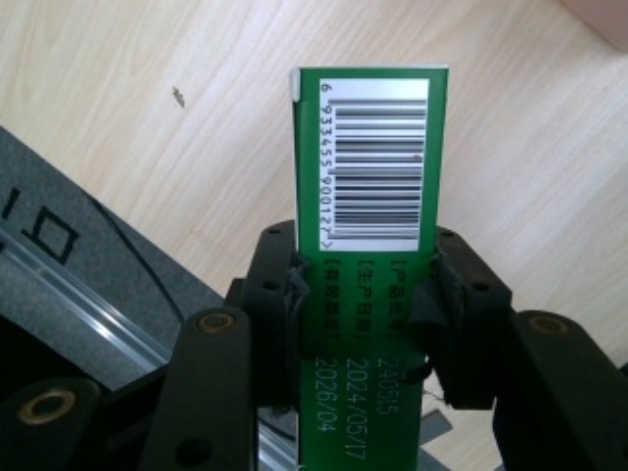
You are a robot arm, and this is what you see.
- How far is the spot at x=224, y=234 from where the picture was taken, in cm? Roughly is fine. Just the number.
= 34
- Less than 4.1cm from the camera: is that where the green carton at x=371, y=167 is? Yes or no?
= No
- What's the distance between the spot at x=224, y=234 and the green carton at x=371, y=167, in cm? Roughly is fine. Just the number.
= 27
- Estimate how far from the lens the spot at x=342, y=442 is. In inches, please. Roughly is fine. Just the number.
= 4
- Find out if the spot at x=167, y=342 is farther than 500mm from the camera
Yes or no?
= Yes
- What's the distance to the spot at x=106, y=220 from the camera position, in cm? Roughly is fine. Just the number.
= 108
